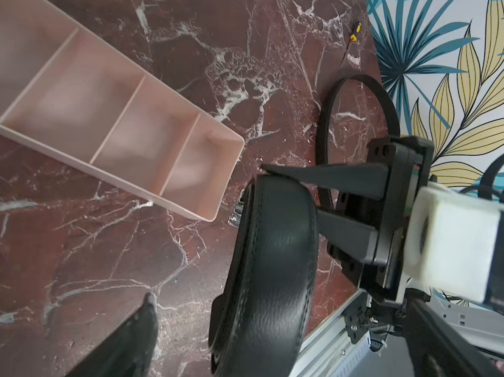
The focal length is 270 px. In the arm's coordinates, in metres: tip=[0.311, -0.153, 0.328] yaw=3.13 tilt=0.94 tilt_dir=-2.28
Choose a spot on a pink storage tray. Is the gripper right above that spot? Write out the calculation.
Pink storage tray: at (1, 60)
Where the gripper would land: (240, 296)
Offset right in the picture ≈ -0.123 m
Offset up in the picture ≈ 0.187 m
Picture right, in the arm's axes = (cos(yaw), sin(yaw)) = (cos(3.13), sin(3.13)) = (-1.000, 0.012)
Picture up, in the arm's axes = (-sin(yaw), cos(yaw)) = (-0.012, -1.000)
Move = offset right * picture right + offset up * picture up = -0.123 * (-1.000, 0.012) + 0.187 * (-0.012, -1.000) = (0.121, -0.188) m
Goal = tip + move = (0.311, -0.153) + (0.121, -0.188) = (0.432, -0.341) m
Distance to move = sqrt(0.121^2 + (-0.188)^2) = 0.224 m
Lined up (within 0.02 m)? 0.224 >= 0.02, so no
